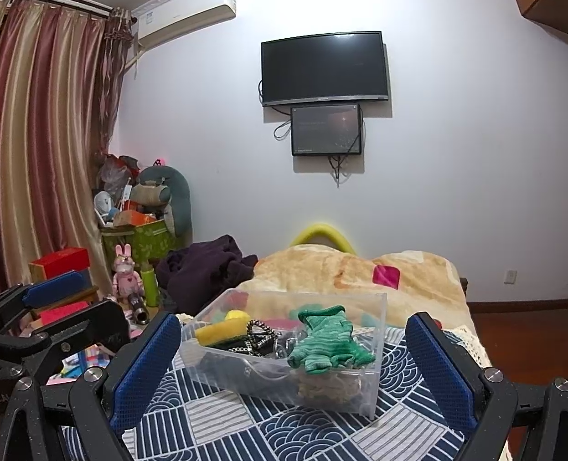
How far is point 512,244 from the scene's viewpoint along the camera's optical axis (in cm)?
133.3

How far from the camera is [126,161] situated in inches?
72.18

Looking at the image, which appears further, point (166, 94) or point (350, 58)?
point (166, 94)

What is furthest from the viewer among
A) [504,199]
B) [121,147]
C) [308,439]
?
[121,147]

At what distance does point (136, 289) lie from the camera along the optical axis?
1088 millimetres

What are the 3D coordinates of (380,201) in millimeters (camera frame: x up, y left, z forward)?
(172, -556, 1552)

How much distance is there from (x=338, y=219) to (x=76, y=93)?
2.052 m

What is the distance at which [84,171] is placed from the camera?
1584 millimetres

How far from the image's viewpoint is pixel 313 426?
0.246 meters

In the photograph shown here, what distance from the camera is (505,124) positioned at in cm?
119.7

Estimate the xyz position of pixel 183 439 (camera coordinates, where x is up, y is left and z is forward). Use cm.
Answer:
(-23.2, 11.5, 23.7)

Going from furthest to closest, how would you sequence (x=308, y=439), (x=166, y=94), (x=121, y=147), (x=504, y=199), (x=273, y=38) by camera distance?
(x=121, y=147) → (x=166, y=94) → (x=273, y=38) → (x=504, y=199) → (x=308, y=439)

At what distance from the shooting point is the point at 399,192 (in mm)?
1508

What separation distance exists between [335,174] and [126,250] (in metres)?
1.182

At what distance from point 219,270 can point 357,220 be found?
3.286ft

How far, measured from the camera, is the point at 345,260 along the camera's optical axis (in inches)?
35.41

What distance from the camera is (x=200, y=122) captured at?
1767 millimetres

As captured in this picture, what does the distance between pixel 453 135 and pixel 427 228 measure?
576 millimetres

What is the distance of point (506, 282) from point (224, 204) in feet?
6.435

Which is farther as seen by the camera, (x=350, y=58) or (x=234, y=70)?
(x=234, y=70)

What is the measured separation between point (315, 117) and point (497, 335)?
1.671 metres

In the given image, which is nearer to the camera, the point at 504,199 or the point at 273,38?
the point at 504,199

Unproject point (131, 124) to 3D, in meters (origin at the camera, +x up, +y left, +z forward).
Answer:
(0.872, 1.251, 1.945)
